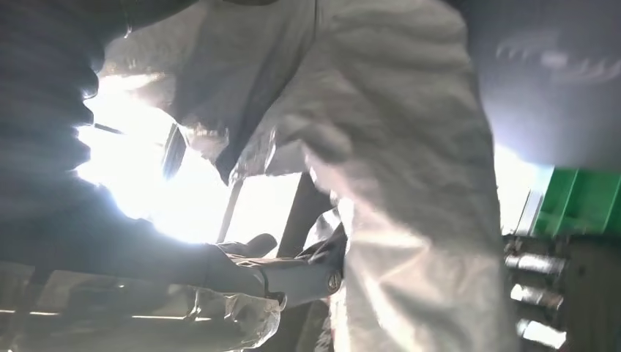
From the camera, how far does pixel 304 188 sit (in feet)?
0.980

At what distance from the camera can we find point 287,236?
11.84 inches

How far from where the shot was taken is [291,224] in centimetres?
30.0
